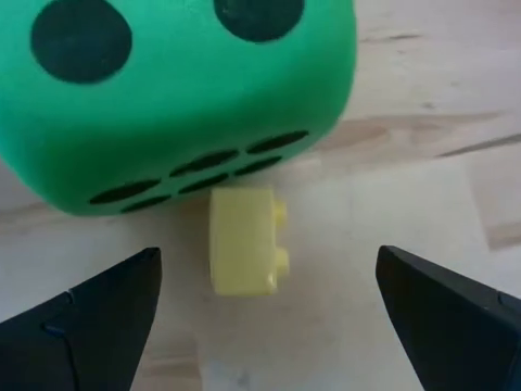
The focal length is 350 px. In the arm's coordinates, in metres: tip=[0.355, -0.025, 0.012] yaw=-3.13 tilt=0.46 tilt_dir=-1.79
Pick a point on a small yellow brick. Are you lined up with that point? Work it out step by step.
Small yellow brick: at (245, 243)
Spot straight below the gripper: (273, 260)
Gap right in the picture ~ -0.009 m
Gap up in the picture ~ 0.005 m
Picture right, in the arm's axes = (cos(yaw), sin(yaw)) = (cos(-3.13), sin(-3.13)) = (-1.000, -0.012)
Picture up, in the arm's axes = (-sin(yaw), cos(yaw)) = (0.012, -1.000)
Move = gap right * picture right + gap up * picture up = -0.009 * (-1.000, -0.012) + 0.005 * (0.012, -1.000) = (0.009, -0.005) m
Target = tip + move = (0.355, -0.025) + (0.009, -0.005) = (0.364, -0.030) m
Length of the move = sqrt(0.009**2 + (-0.005)**2) = 0.010 m
Lined up (within 0.02 m)? 0.010 < 0.02, so yes
